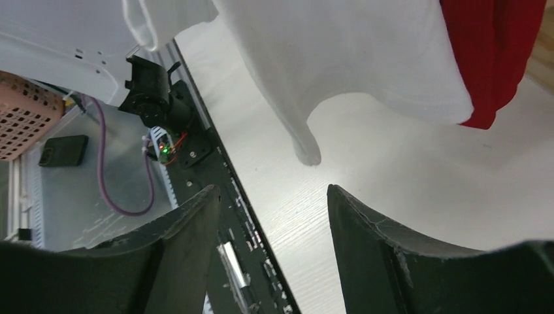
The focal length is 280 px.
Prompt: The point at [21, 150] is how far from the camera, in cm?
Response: 76.0cm

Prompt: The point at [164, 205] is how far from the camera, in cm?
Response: 51.4cm

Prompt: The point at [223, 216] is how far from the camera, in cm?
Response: 45.5cm

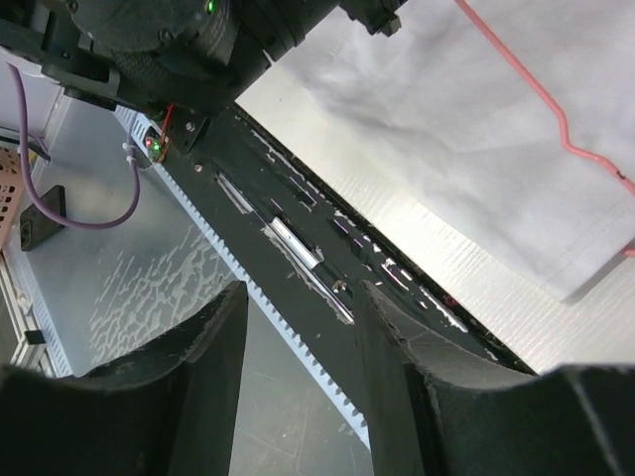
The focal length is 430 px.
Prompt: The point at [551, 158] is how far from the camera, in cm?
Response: 28.8cm

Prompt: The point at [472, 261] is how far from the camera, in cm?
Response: 31.3cm

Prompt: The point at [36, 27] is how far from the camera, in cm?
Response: 21.7cm

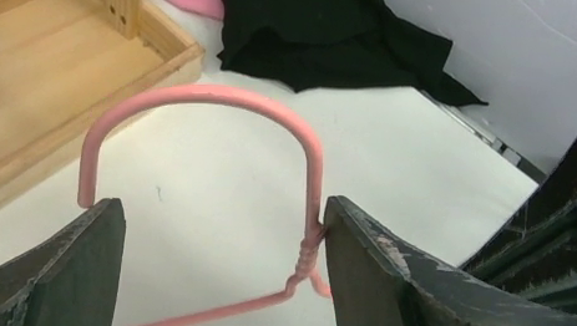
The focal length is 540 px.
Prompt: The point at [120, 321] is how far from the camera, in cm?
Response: 47.6cm

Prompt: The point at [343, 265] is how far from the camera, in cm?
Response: 12.6cm

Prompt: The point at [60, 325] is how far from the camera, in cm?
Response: 8.9cm

